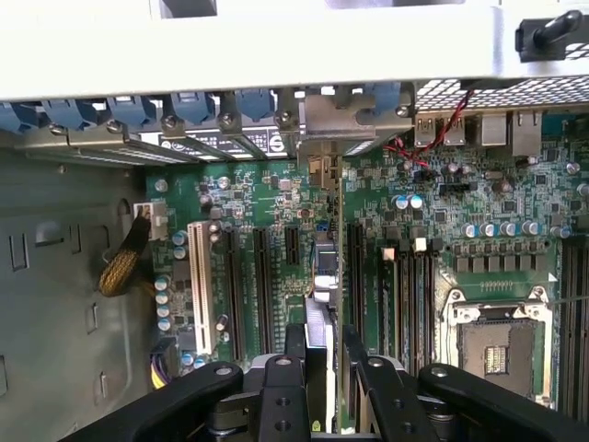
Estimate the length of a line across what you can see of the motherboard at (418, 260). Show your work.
Actual size ~ 28.2 cm
Edges: (154, 260), (578, 260)
Size in pixels = 578 - 154 = 424 px
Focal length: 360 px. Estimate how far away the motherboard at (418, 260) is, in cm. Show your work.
Distance from the camera = focal length * actual size / size in pixels = 360 * 28.2 / 424 = 23.9 cm
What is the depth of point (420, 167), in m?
0.23
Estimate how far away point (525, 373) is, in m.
0.24
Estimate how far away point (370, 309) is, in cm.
24.4
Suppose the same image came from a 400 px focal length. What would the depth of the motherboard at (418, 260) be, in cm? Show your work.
Distance from the camera = focal length * actual size / size in pixels = 400 * 28.2 / 424 = 26.6 cm
